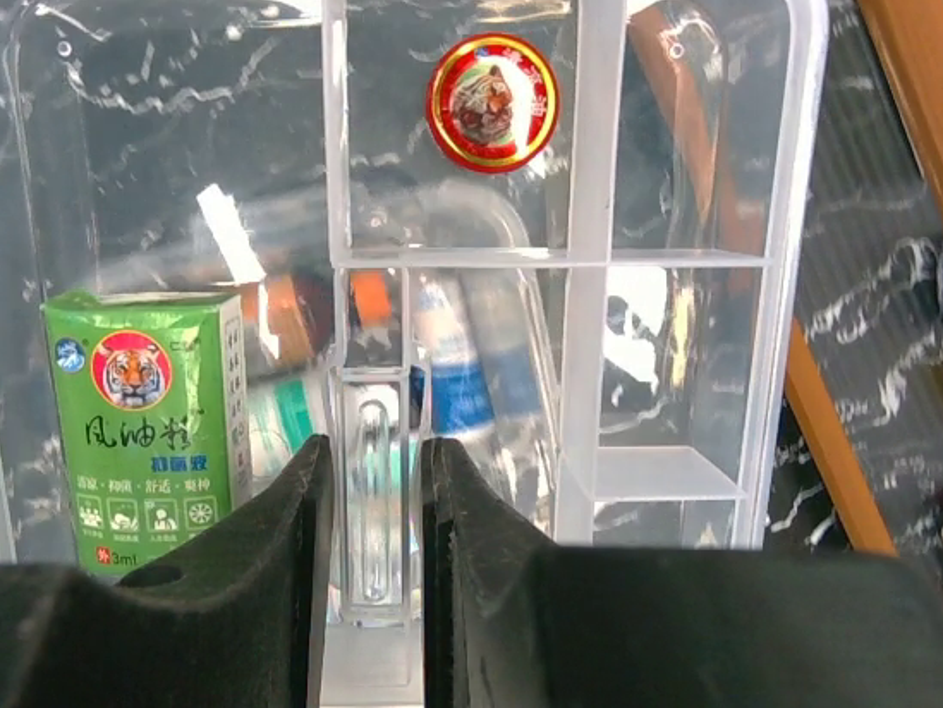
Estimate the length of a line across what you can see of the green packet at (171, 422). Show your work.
True span ≈ 3.4 cm
Endpoints: (62, 438), (244, 413)
Span in pixels = √((244 − 62)² + (438 − 413)²) = 184 px
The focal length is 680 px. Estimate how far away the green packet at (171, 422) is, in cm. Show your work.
Depth = focal length × true span / span in pixels = 680 × 3.4 / 184 = 12.6 cm
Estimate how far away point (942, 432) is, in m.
0.399
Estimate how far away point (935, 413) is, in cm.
39.7
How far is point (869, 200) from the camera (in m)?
0.378
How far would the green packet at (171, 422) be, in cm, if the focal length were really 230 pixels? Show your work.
Depth = focal length × true span / span in pixels = 230 × 3.4 / 184 = 4.2 cm
